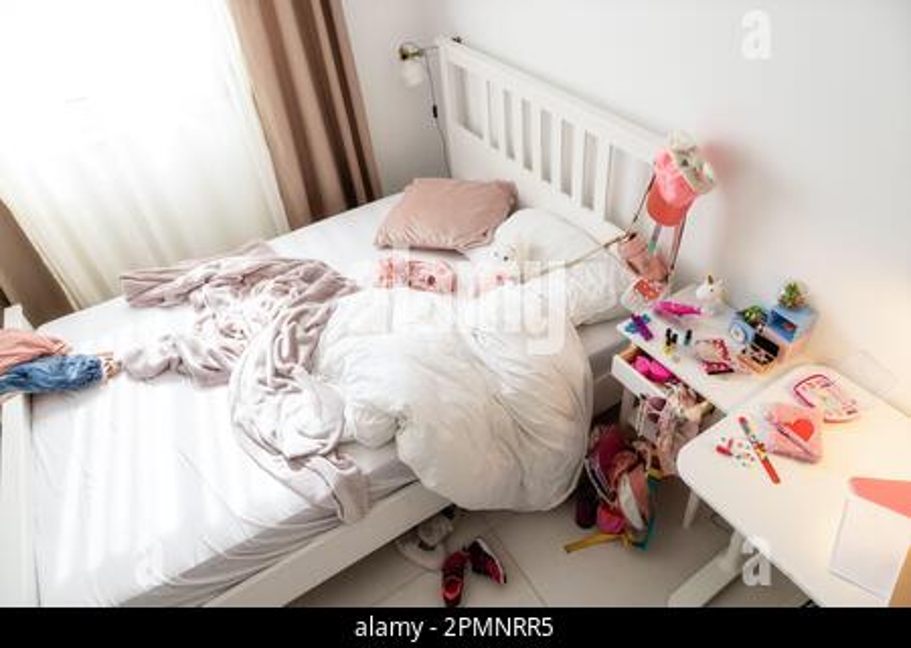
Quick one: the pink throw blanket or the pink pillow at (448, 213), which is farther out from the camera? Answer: pink pillow
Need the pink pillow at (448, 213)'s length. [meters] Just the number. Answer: 0.53
